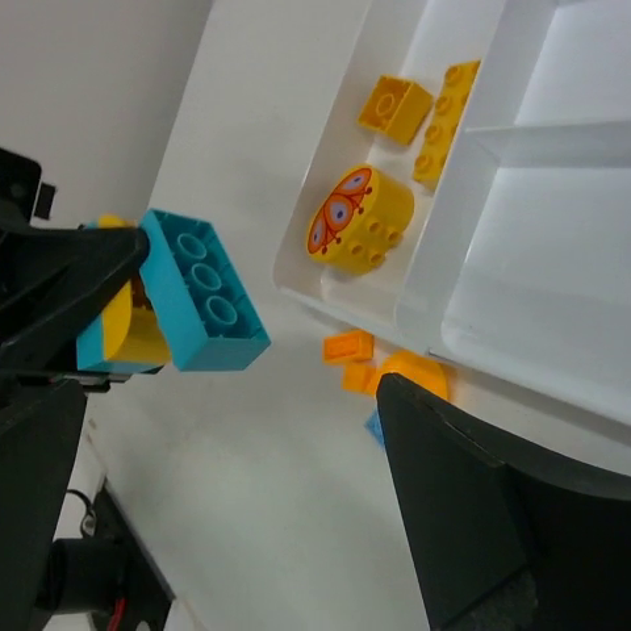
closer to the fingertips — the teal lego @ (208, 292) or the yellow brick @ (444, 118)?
The teal lego

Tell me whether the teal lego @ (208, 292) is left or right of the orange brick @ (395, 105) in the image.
Left

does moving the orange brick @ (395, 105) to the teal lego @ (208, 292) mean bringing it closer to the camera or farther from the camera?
Closer

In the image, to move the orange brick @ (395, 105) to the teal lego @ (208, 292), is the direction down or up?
Down

